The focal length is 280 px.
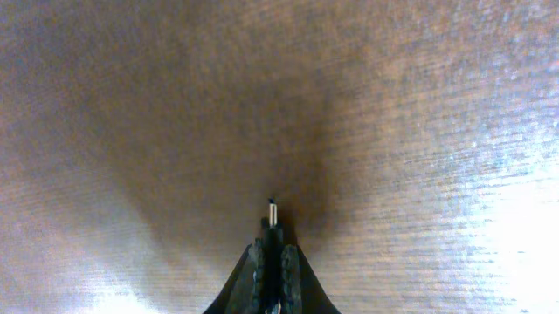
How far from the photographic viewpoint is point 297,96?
8.2 cm

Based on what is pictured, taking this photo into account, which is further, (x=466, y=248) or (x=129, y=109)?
(x=129, y=109)

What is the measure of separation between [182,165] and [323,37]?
0.211 feet

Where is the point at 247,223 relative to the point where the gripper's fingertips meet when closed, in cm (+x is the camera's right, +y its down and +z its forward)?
(-1.0, -1.0, 0.7)

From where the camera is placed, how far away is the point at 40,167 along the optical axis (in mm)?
129

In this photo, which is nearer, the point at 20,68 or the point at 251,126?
the point at 251,126

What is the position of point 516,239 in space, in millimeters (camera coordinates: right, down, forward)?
(64, 22, 75)

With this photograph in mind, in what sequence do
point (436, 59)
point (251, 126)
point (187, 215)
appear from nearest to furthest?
point (436, 59), point (251, 126), point (187, 215)

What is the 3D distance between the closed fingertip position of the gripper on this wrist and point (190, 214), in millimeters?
38

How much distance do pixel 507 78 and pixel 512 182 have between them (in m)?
0.026

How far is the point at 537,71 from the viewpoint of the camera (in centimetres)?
6.3

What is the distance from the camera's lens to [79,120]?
112 mm

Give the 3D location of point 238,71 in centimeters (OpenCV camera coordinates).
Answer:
(-1.2, -2.5, 8.5)

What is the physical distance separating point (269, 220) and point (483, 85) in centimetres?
7.0

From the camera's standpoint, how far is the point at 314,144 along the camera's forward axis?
3.33 inches

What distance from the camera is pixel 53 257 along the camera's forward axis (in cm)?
15.1

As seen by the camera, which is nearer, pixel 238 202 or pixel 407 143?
pixel 407 143

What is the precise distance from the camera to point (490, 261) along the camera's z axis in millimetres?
79

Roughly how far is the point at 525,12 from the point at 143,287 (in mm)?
167

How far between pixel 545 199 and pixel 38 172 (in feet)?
0.620

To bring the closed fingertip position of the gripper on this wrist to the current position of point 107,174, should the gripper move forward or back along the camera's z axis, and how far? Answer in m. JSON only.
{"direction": "forward", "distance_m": 0.022}

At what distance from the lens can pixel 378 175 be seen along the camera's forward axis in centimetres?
8.2

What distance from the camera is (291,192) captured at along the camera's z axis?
9.2cm

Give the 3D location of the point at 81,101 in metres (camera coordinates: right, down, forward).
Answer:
(-0.076, -0.021, 0.109)

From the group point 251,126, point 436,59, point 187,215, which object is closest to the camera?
point 436,59

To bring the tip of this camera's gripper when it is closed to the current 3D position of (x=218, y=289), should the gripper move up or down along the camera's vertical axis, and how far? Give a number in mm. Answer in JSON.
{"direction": "down", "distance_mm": 21}
